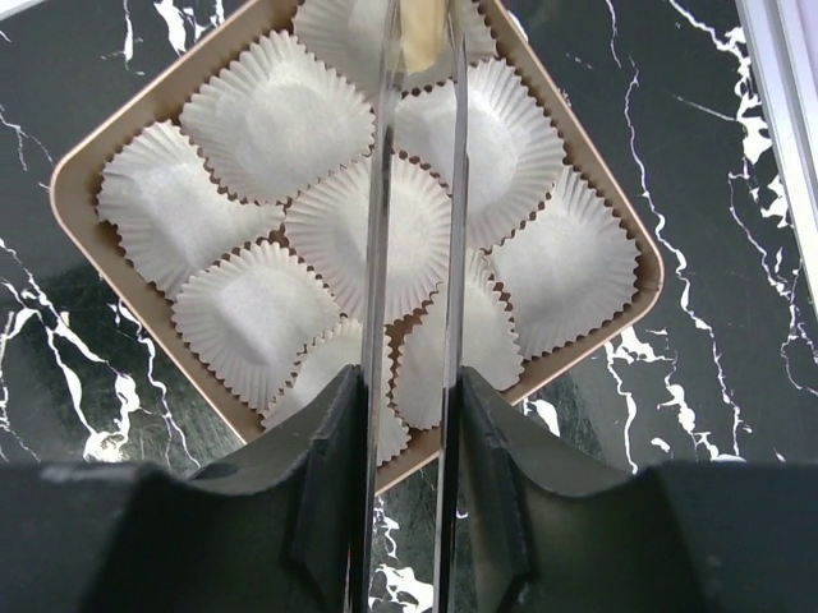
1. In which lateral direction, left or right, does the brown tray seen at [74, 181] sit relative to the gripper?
The answer is left.
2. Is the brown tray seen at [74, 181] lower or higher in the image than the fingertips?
The brown tray seen at [74, 181] is higher in the image.
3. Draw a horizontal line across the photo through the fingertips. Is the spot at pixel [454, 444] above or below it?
The spot at pixel [454, 444] appears below the fingertips in the photo.
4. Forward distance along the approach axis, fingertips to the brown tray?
0.088 metres along the approach axis.
